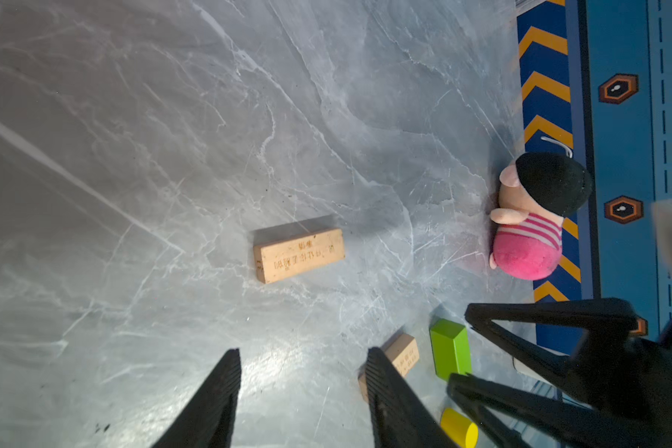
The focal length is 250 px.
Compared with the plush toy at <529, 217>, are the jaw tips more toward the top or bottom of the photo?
bottom
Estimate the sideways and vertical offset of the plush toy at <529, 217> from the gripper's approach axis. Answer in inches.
right by 12.8 inches; down by 2.7 inches
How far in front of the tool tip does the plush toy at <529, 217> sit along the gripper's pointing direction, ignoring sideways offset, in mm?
256 millimeters
